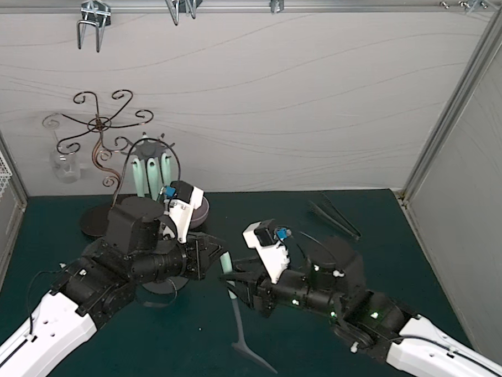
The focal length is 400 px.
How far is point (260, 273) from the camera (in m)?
0.628
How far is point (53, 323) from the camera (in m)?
0.462
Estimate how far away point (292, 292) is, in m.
0.609
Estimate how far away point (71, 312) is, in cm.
47.1
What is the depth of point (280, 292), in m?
0.621
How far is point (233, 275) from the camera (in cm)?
65.2
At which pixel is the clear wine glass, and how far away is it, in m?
(62, 164), 1.007 m
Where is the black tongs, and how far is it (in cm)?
(346, 227), 115.9 cm
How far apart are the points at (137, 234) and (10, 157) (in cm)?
80.0
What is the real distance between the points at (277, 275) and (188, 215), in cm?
16.5
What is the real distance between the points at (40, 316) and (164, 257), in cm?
18.5
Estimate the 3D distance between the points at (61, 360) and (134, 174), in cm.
37.7
